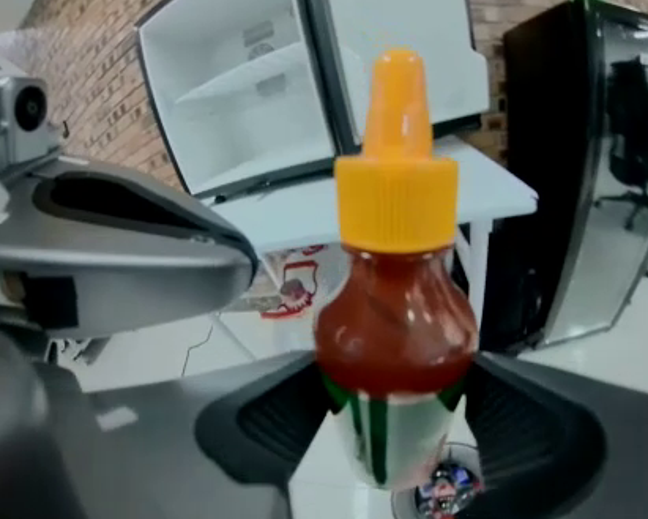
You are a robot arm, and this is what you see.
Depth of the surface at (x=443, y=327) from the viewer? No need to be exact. 0.06 m.
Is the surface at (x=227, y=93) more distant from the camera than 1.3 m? No.
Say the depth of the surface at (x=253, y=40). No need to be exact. 0.49 m.
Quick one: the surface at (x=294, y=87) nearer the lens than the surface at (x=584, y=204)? No.
